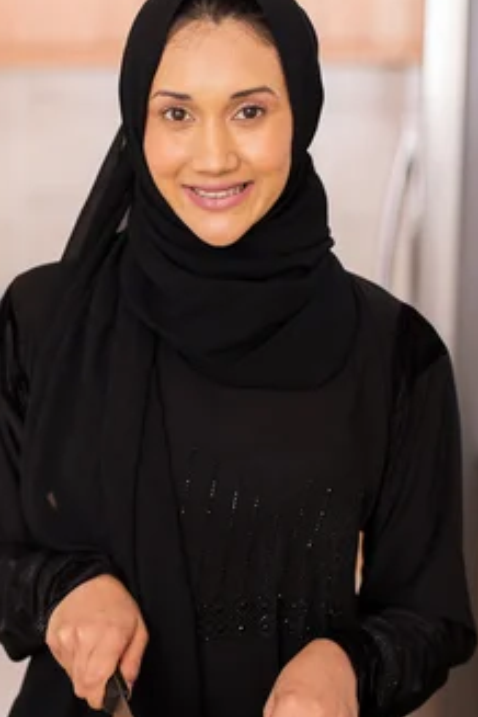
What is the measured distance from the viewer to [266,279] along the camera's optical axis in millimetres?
1669

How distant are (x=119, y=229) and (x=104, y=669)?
1.66ft

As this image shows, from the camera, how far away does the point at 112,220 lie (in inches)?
68.3

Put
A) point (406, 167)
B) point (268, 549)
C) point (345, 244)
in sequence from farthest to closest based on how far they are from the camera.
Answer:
point (345, 244), point (406, 167), point (268, 549)

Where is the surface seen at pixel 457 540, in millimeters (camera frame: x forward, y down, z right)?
(1717, 173, 208)

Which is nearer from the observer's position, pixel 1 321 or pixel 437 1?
pixel 1 321

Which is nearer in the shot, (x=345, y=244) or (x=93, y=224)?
(x=93, y=224)

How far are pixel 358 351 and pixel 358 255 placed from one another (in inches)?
168

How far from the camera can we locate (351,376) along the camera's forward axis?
1.71 metres

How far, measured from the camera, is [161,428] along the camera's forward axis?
5.56 feet

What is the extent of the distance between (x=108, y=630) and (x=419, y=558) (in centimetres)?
38

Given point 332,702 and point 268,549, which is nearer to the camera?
point 332,702

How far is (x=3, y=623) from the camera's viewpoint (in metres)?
1.62

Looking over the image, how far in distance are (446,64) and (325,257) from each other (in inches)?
65.5

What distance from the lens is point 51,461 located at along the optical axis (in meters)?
1.69

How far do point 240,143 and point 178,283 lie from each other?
175mm

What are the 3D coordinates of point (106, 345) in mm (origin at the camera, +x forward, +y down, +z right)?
(1721, -13, -127)

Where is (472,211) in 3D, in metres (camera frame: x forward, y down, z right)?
(3.27, -0.26, 0.42)

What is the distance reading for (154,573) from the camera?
1.67m

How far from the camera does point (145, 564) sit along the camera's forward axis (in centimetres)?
167

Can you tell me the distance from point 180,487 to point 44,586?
0.18m

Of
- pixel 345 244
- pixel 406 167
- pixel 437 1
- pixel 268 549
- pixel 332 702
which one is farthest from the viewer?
pixel 345 244

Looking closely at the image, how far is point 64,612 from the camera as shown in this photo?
1.49m
